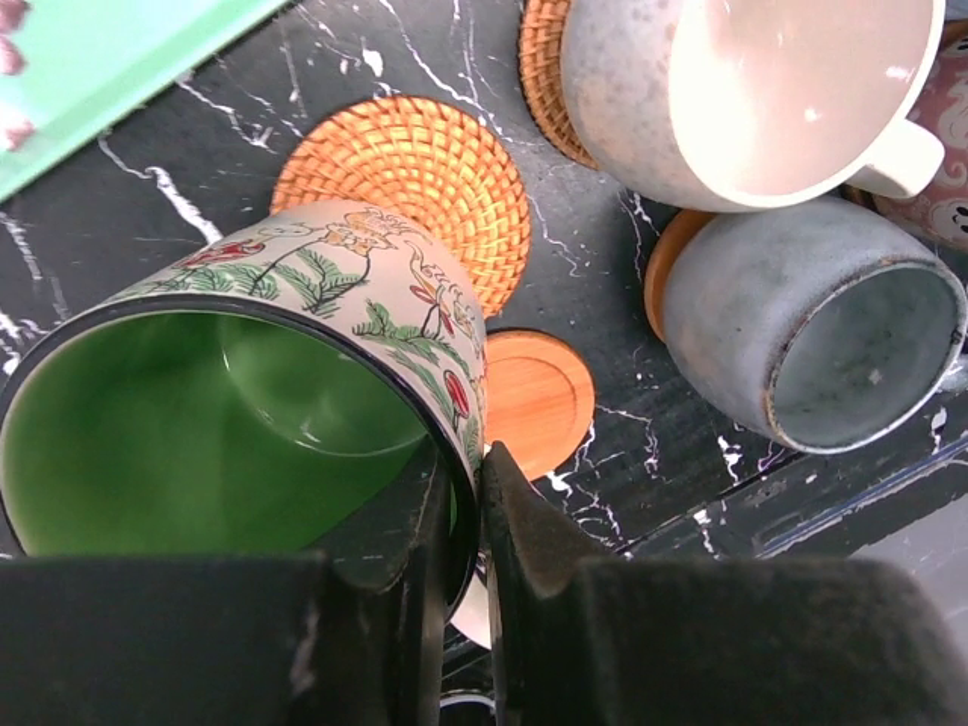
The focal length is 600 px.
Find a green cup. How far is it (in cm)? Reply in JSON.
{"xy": [233, 404], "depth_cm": 17.9}
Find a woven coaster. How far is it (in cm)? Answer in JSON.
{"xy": [552, 112], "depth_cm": 23.3}
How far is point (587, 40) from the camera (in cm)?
17.5
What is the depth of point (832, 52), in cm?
17.9
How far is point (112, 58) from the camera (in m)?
0.20
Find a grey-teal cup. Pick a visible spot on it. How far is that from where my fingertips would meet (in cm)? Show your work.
Where the fingertips would meet: pixel (465, 442), depth: about 14.9 cm
Grey-teal cup: pixel (838, 341), depth: about 26.3 cm
Ahead = object depth - fingertip depth = 26.3 - 14.9 = 11.4 cm
Right of the fingertips: about 16.5 cm
Down from the fingertips: about -3.0 cm
Distance = sqrt(ahead^2 + right^2 + down^2) = sqrt(11.4^2 + 16.5^2 + (-3.0)^2) = 20.3 cm
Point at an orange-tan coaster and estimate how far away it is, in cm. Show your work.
Location: (415, 158)
Opposite edges: (310, 134), (530, 241)
Apparent size = sqrt((530 - 310)^2 + (241 - 134)^2) = 245 px
Actual size: about 9.9 cm
Distance from the camera = focal length * actual size / apparent size = 600 * 9.9 / 245 = 24.2 cm
